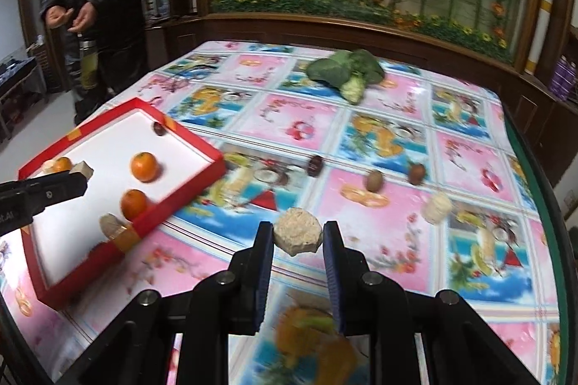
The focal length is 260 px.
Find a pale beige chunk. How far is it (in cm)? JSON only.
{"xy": [297, 230], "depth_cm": 11.8}
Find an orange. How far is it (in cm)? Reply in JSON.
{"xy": [144, 166], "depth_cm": 25.1}
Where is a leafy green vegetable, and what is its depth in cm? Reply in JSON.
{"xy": [353, 88], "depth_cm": 39.9}
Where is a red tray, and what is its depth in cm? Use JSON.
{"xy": [107, 151], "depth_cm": 30.4}
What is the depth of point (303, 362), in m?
0.145
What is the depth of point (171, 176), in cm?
27.5
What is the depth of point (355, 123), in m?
0.373
